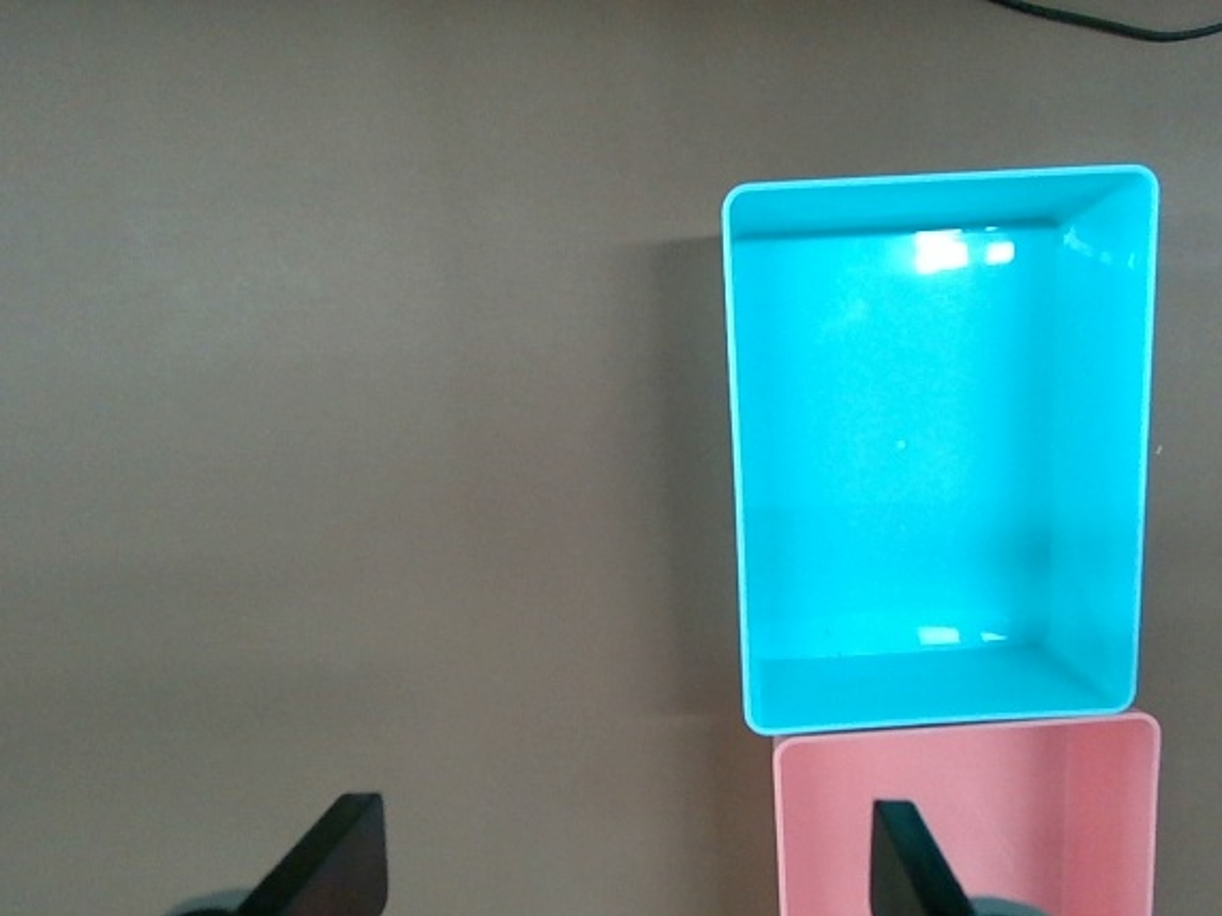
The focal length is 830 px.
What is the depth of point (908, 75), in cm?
53.5
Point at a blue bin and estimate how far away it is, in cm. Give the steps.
Pixel: (938, 332)
Endpoints: (735, 459), (1146, 441)
Size in pixels = √((1146 − 735)² + (459 − 441)²) = 411 px
Actual size ≈ 25.2 cm
Depth = focal length × actual size ÷ size in pixels = 830 × 25.2 ÷ 411 = 50.9 cm
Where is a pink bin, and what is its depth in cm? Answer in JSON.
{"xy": [1039, 807], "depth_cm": 61.5}
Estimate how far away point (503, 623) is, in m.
0.590
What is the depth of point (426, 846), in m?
0.616
